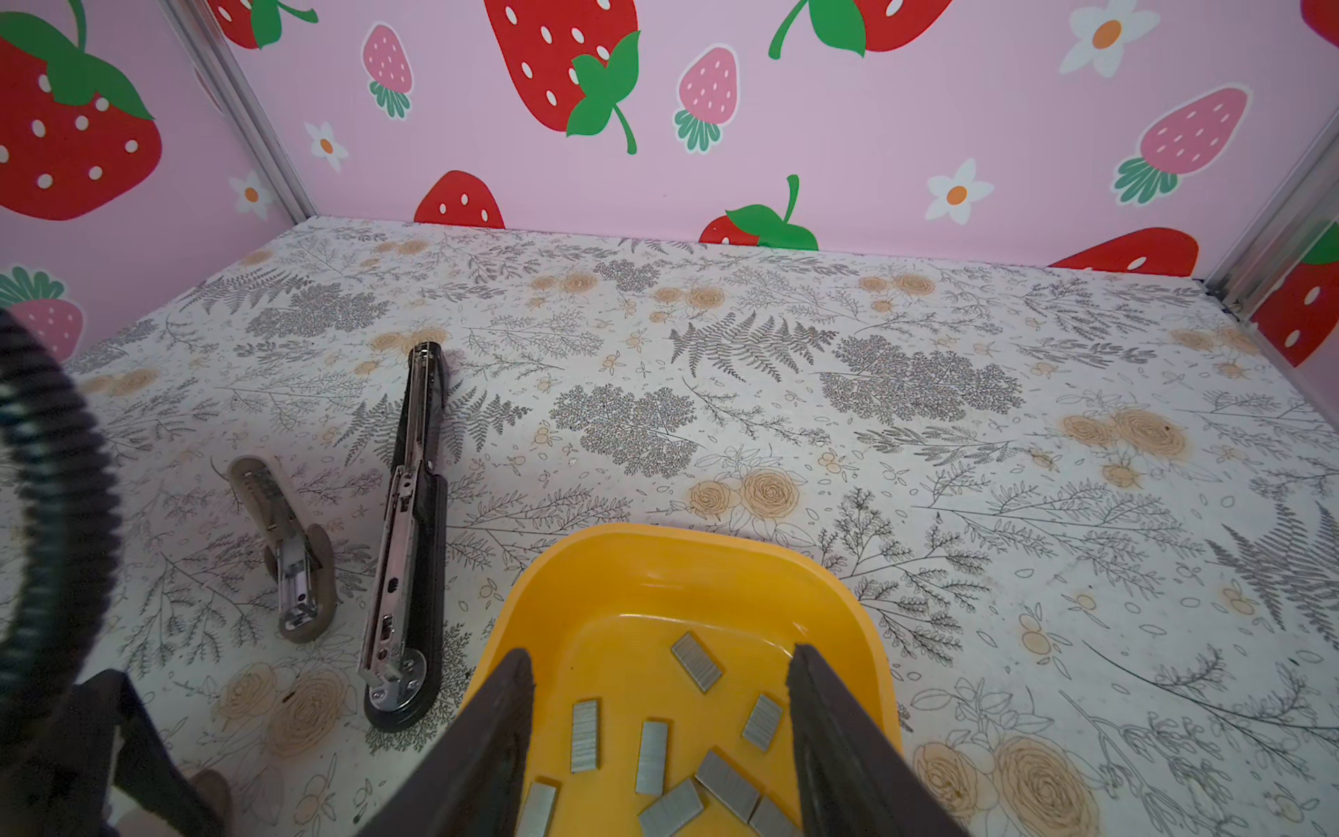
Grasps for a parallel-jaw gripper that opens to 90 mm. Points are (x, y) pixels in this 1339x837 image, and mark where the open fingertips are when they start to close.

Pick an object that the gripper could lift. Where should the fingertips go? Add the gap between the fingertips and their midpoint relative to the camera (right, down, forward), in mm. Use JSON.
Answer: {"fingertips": [[225, 525], [320, 485]], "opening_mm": 52, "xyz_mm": [-241, 57, 291]}

